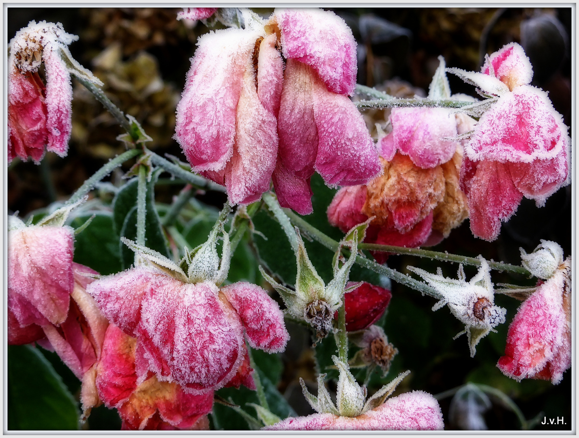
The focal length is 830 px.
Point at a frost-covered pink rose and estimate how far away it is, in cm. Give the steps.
Position in the image: (319, 109)
Opposite edges: (310, 212), (315, 10)
Size in pixels = √((315 - 310)² + (212 - 10)²) = 202 px
Physical size ≈ 6.0 cm
Depth = focal length × physical size / size in pixels = 830 × 6.0 / 202 = 24.7 cm
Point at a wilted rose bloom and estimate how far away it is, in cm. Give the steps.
Position in the image: (275, 108)
Opposite edges: (244, 202), (308, 11)
Size in pixels = √((308 - 244)² + (202 - 11)²) = 201 px
Physical size ≈ 6.0 cm
Depth = focal length × physical size / size in pixels = 830 × 6.0 / 201 = 24.8 cm
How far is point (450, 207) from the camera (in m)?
0.31
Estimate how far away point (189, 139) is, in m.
0.24
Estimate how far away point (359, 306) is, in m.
0.30
